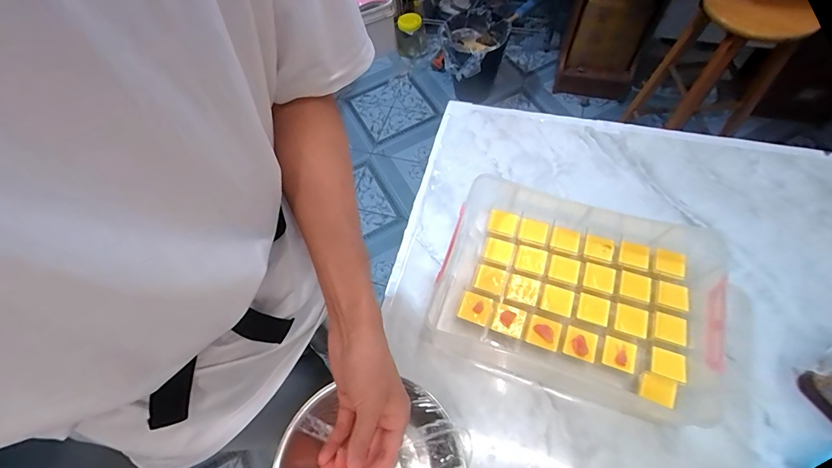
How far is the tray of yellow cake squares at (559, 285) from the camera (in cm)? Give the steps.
Edges: (439, 270), (725, 342)
Physical size: about 42.1 cm
Size in the image = sqrt((725 - 439)^2 + (342 - 270)^2) = 295 px
Focal length: about 380 px
Depth = focal length * physical size / size in the image = 380 * 42.1 / 295 = 54.2 cm
